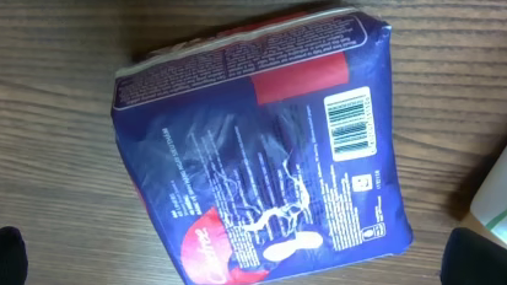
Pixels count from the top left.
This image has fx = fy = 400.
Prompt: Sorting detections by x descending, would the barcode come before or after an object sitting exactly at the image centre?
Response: before

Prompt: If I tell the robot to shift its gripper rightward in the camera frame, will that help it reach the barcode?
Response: yes

